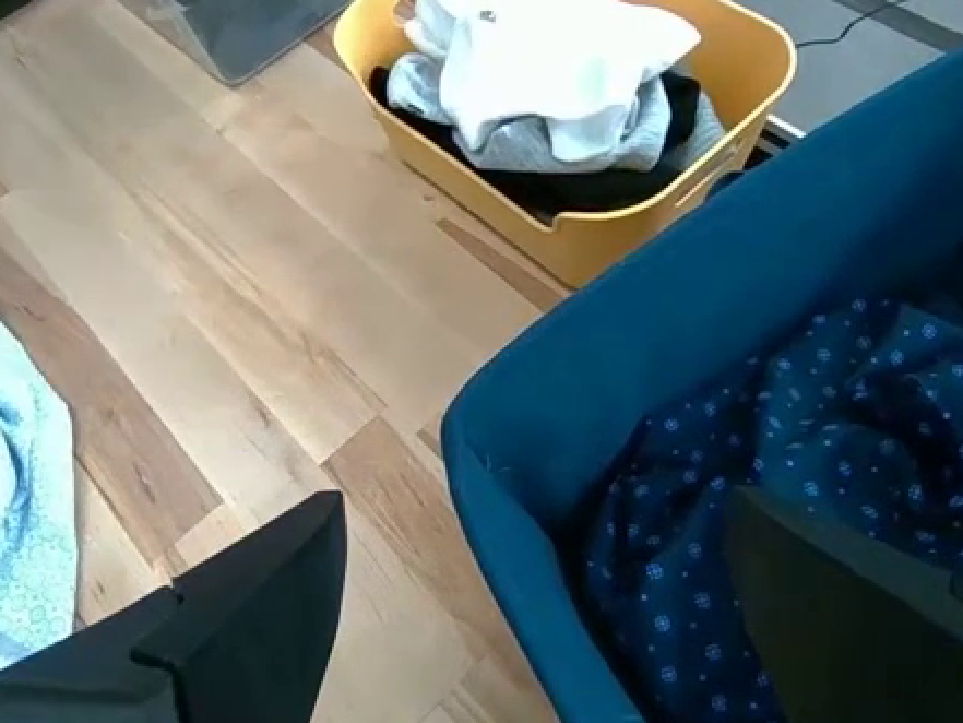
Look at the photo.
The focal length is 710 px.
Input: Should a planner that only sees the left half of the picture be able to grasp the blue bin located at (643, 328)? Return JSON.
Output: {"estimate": "no"}
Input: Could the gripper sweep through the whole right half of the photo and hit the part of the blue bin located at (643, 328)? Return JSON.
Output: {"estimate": "yes"}
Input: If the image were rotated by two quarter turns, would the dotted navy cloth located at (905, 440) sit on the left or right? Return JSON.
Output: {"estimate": "left"}
